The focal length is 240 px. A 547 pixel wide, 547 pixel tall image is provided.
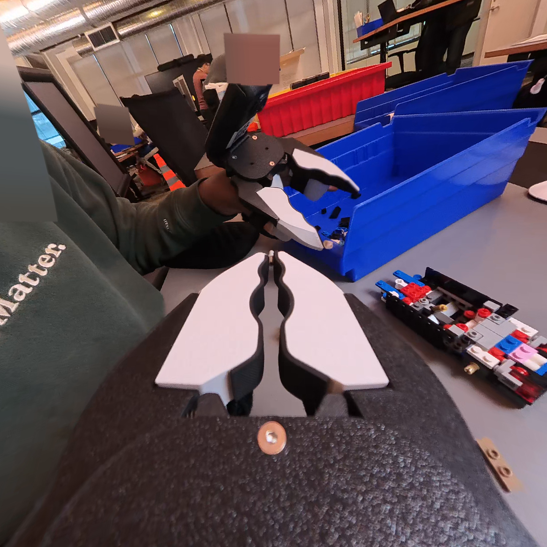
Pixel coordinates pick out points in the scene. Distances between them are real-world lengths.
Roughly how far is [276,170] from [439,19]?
3728 mm

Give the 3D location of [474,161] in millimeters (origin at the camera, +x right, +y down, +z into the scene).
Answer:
(214, -121, 256)

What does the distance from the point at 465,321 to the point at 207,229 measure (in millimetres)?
346

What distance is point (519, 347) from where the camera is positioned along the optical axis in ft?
0.552

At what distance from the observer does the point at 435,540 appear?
0.126 ft

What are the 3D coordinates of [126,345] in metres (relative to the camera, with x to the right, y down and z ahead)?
(-0.147, 0.071, 0.238)

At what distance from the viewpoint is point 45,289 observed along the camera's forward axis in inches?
7.86

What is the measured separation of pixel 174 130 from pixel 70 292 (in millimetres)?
1122

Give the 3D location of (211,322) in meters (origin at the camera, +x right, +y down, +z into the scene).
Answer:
(-0.022, 0.017, 0.082)

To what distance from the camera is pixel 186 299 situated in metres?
0.093

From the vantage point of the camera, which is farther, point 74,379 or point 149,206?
point 149,206

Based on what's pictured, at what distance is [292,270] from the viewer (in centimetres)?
11.0

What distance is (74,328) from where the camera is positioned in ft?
0.674

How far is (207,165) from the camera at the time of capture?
2.393 ft

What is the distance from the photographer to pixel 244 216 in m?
0.388

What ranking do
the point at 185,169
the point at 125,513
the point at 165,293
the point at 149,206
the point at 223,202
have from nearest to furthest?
the point at 125,513
the point at 223,202
the point at 165,293
the point at 149,206
the point at 185,169

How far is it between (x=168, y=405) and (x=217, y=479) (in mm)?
22

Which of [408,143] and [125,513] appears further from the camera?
[408,143]

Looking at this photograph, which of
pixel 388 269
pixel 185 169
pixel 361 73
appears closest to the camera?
pixel 388 269

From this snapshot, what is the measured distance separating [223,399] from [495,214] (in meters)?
0.402

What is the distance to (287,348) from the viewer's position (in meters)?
0.074

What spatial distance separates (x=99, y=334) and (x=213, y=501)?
23.4 centimetres

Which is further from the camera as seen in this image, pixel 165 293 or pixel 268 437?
pixel 165 293
